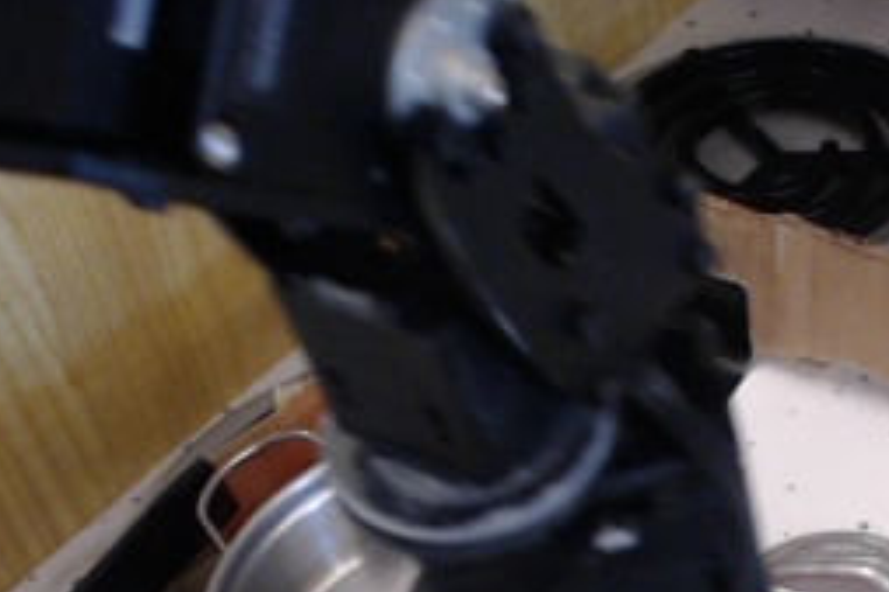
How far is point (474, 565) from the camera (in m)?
0.288
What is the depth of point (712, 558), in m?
0.294
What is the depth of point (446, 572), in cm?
28.9
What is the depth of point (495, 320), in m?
0.245
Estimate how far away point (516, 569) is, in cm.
29.0
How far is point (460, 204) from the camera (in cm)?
22.9
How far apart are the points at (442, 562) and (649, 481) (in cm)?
3.1
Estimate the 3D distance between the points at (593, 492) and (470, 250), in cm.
5.3
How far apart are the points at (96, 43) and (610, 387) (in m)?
0.094
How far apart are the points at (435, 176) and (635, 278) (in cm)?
4.8
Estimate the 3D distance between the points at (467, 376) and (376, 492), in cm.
3.0
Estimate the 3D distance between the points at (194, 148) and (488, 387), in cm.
6.8
